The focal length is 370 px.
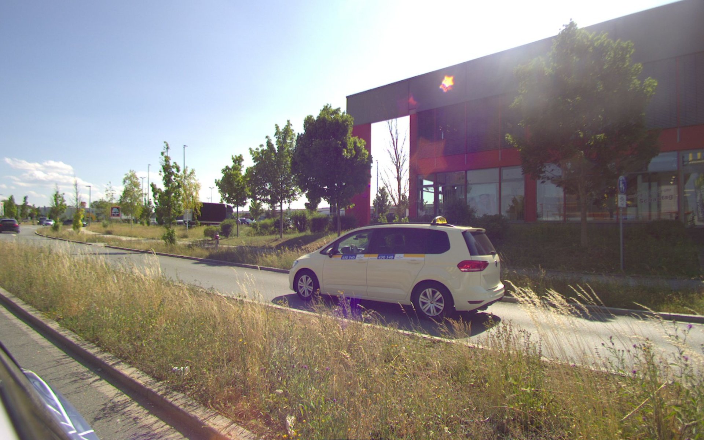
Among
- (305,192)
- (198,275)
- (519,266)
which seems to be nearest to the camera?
(519,266)

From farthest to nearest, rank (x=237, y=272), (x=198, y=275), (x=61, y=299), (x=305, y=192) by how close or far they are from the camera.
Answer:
(x=305, y=192)
(x=237, y=272)
(x=198, y=275)
(x=61, y=299)

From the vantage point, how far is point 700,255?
12.0 meters

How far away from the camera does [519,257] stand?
535 cm

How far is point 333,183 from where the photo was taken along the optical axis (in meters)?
21.3

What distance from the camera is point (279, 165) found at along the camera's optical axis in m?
24.5

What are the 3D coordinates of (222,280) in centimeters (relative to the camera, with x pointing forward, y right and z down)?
(1065, -361, 175)

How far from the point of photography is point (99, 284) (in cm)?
715

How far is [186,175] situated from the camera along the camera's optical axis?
1371 inches

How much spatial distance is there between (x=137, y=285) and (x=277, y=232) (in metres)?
23.2

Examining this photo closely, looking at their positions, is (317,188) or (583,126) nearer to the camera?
(583,126)

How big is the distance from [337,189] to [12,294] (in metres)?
16.0

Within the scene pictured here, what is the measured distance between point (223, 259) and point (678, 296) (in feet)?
48.0

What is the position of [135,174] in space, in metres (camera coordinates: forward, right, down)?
(43.31, -25.05, -5.08)

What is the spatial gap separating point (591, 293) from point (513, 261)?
378 centimetres

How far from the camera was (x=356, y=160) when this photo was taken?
22514 mm

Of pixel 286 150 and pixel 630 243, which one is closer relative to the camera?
pixel 630 243

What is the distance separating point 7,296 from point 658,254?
18.6 m

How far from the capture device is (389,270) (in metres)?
6.40

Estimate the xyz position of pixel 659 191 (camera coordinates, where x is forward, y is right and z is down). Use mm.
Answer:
(18062, 15445, -1308)

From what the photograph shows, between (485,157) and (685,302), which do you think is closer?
(685,302)

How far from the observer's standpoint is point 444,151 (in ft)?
83.5

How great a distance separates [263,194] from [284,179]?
6.15 ft
